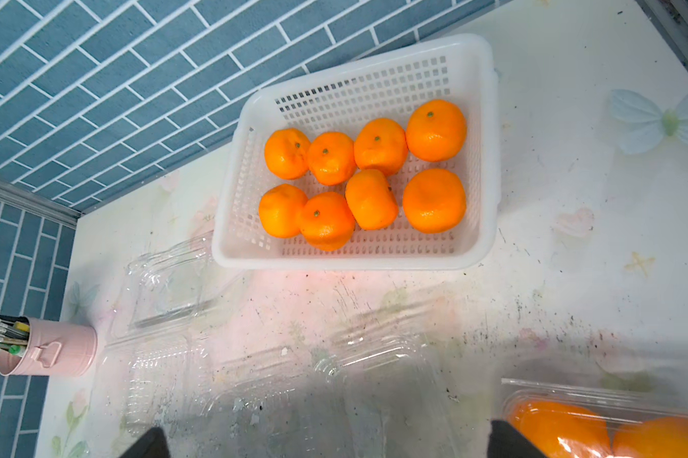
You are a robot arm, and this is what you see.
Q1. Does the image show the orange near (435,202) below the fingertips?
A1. no

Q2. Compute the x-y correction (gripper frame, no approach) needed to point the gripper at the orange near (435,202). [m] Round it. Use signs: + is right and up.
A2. (0.13, -0.05)

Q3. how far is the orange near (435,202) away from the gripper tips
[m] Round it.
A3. 0.34

